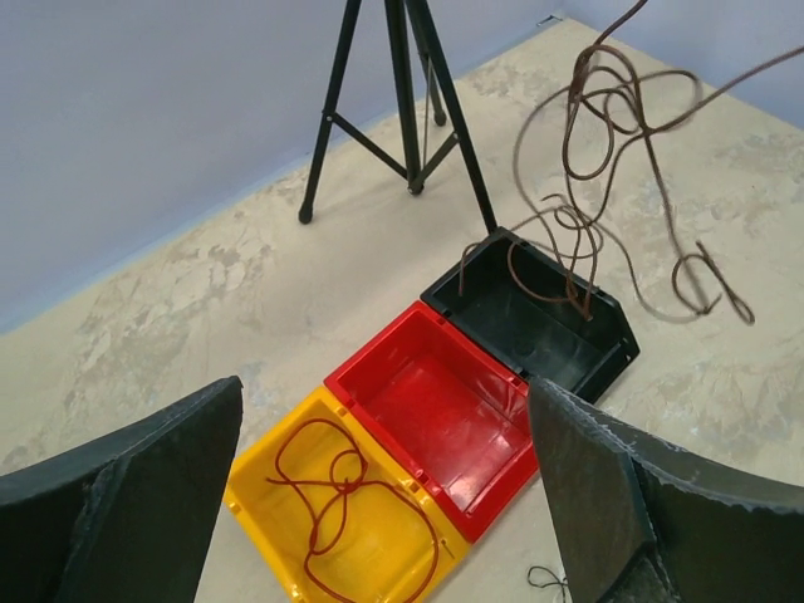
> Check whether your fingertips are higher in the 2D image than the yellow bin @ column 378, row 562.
yes
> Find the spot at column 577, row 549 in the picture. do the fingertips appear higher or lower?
higher
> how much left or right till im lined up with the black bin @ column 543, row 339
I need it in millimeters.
right: 150 mm
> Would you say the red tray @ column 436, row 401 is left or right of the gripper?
right
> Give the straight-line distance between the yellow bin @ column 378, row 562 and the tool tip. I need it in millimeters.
approx. 332 mm
